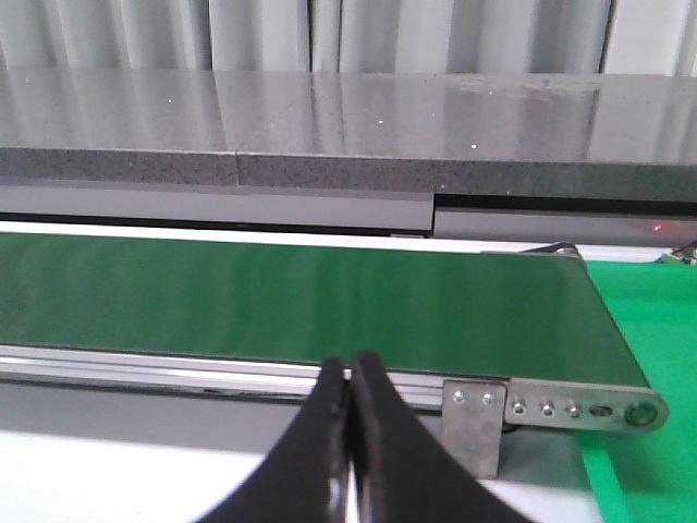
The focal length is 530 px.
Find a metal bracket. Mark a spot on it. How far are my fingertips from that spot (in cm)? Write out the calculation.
Where the fingertips would meet: at (358, 396), depth ~ 11.7 cm
Metal bracket: at (473, 403), depth ~ 29.9 cm
Ahead = object depth - fingertip depth = 29.9 - 11.7 = 18.2 cm
Right of the fingertips ~ 6.8 cm
Down from the fingertips ~ 5.4 cm
Distance = sqrt(ahead**2 + right**2 + down**2) = sqrt(18.2**2 + 6.8**2 + 5.4**2) = 20.2 cm
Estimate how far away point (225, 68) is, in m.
1.200
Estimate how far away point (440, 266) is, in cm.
41.1
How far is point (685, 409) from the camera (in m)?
0.369
